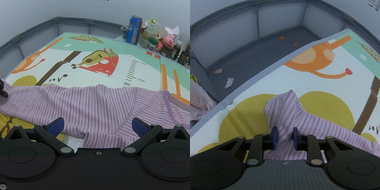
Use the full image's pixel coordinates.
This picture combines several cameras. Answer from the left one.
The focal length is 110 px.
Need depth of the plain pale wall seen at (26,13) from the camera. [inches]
34 inches

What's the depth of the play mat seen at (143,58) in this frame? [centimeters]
44 centimeters

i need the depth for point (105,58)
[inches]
17 inches

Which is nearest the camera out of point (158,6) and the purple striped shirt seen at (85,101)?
the purple striped shirt seen at (85,101)

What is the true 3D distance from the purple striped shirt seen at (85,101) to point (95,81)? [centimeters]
8 centimeters

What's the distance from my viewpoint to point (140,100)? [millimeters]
276 millimeters

